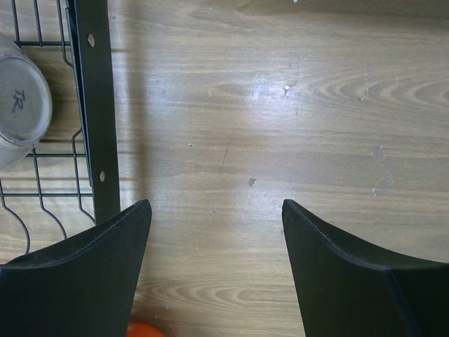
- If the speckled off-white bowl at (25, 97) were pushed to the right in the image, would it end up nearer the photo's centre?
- yes
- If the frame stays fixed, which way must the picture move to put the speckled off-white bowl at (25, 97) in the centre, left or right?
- right
